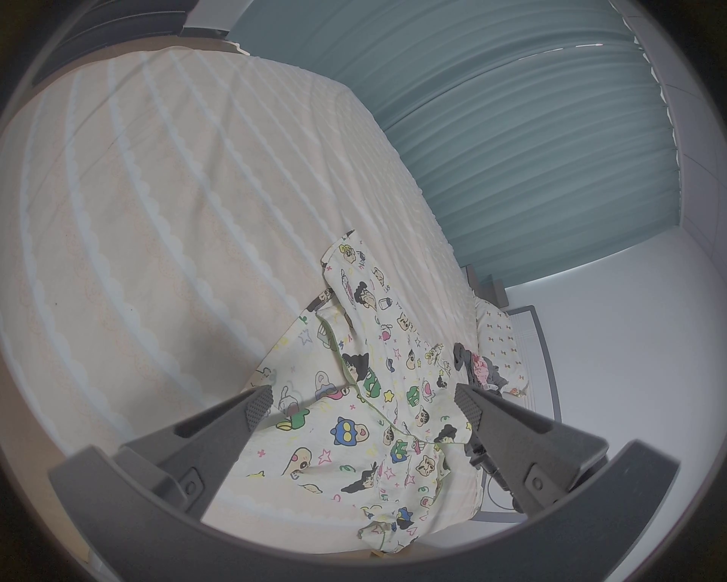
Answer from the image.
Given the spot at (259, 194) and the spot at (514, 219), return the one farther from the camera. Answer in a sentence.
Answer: Checking the spot at (259, 194) against the spot at (514, 219), the farther from the camera turns out to be the spot at (514, 219).
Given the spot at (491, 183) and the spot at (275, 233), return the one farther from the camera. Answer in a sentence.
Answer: Checking the spot at (491, 183) against the spot at (275, 233), the farther from the camera turns out to be the spot at (491, 183).
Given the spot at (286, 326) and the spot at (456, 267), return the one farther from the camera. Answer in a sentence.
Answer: Checking the spot at (286, 326) against the spot at (456, 267), the farther from the camera turns out to be the spot at (456, 267).
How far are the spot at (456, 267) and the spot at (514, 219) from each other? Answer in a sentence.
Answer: The spot at (456, 267) and the spot at (514, 219) are 675 mm apart.
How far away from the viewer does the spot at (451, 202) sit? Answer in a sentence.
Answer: The range from the camera to the spot at (451, 202) is 1304 mm.
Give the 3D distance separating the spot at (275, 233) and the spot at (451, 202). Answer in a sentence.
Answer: Measured in 3D, the distance from the spot at (275, 233) to the spot at (451, 202) is 1424 mm.
